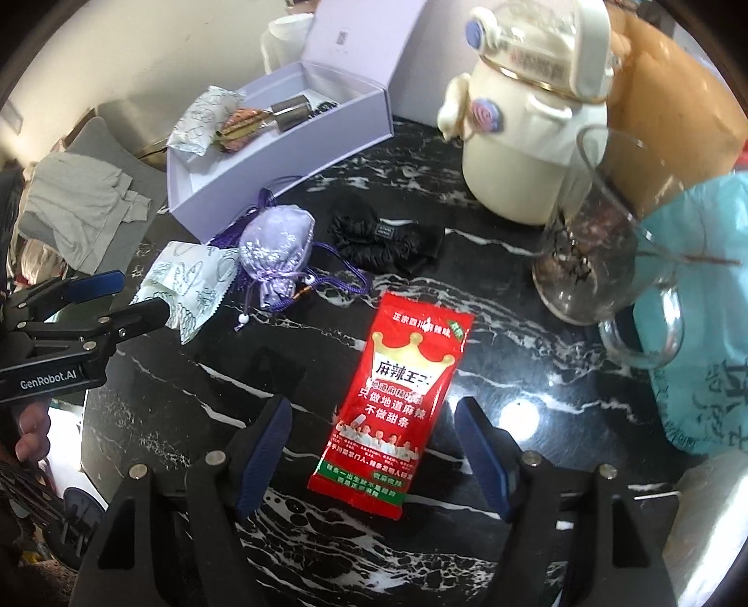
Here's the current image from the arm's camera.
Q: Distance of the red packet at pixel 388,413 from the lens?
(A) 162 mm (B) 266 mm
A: A
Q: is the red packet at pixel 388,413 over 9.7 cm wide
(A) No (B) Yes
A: A
